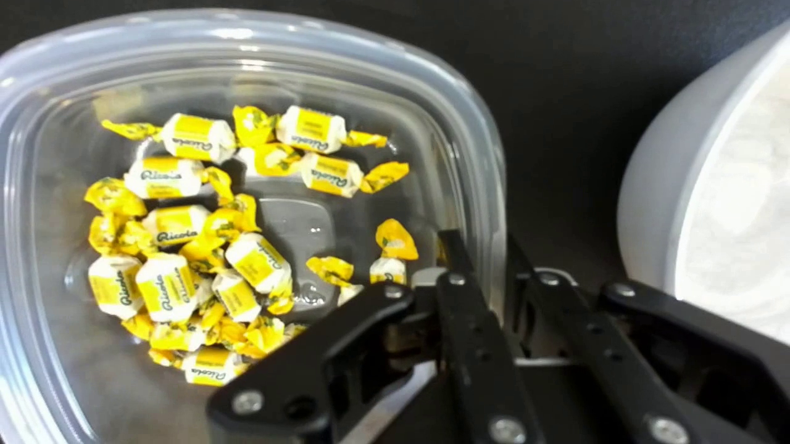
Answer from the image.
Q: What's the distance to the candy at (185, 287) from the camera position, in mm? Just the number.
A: 177
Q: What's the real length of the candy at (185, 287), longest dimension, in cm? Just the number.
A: 2.8
